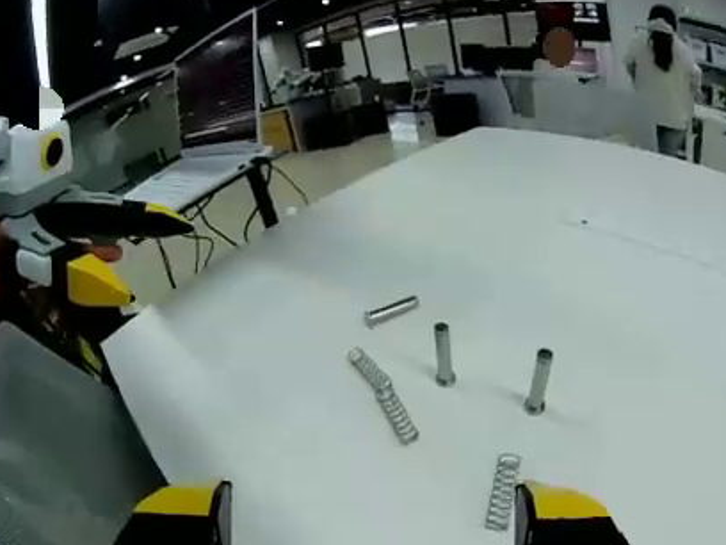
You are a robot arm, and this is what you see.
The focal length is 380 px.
**Question:** Who is nearer to the camera, pixel (x=420, y=120) or pixel (x=47, y=360)?
**Answer:** pixel (x=47, y=360)

**Question:** How far is pixel (x=269, y=287) away from pixel (x=47, y=360)? Use meters. Number only.
**Answer:** 0.304

**Question:** How far are pixel (x=305, y=319) and pixel (x=506, y=268) from each other? Use meters. Number only.
**Answer:** 0.241

**Question:** which is deeper pixel (x=269, y=287) or pixel (x=363, y=517)
**Answer:** pixel (x=269, y=287)

**Question:** Which is closer to the camera if you compare pixel (x=266, y=369) and pixel (x=305, y=319)?
**Answer:** pixel (x=266, y=369)

**Question:** What's the depth of pixel (x=506, y=268) in this frame? Use meters. Number only.
**Answer:** 0.423

**Question:** In the actual world, pixel (x=420, y=120) is how far from pixel (x=266, y=369)? Use meters. Number only.
**Answer:** 5.271

